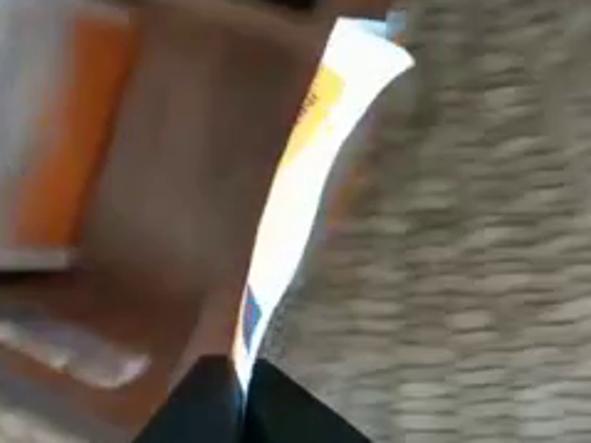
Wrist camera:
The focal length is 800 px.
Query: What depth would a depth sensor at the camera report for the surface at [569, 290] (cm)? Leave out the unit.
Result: 19.0
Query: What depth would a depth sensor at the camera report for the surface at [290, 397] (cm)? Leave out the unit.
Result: 9.1
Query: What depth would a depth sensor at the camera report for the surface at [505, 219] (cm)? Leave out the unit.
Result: 19.0
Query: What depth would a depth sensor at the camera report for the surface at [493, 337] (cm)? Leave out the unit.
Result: 19.4
